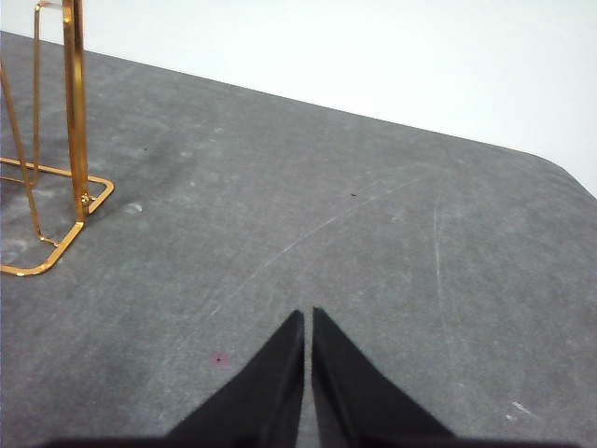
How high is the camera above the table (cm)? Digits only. 21
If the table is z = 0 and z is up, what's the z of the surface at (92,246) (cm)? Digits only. 0
